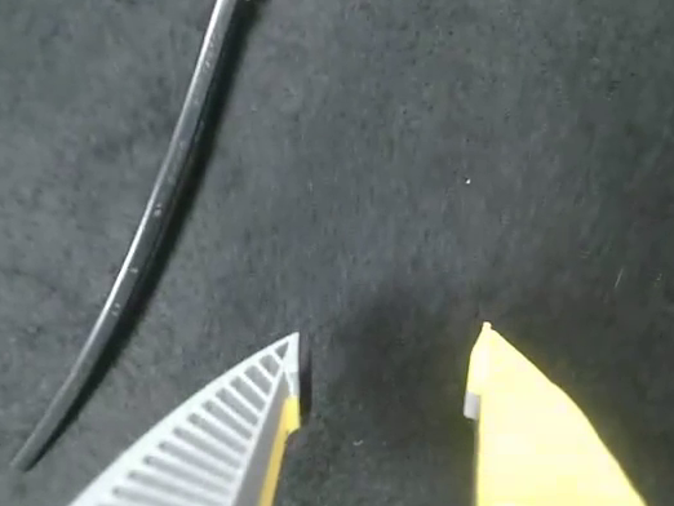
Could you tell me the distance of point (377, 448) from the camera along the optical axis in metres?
0.15

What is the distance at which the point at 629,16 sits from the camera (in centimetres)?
14.7

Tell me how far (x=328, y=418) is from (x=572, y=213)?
0.265 feet

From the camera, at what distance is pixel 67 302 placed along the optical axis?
0.15m

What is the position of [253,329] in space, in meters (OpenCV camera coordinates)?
(-0.021, 0.019, 0.148)

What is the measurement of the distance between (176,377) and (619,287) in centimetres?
11.5

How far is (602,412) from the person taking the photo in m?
0.15

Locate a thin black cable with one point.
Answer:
[156,217]

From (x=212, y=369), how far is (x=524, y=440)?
3.25 inches

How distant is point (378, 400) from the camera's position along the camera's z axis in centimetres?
15.0

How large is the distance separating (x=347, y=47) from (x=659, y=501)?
14.2 cm

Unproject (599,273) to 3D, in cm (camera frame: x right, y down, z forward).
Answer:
(6.7, 0.5, 15.0)

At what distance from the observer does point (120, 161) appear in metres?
0.15

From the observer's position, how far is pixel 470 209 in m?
0.15

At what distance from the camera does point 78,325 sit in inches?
5.81
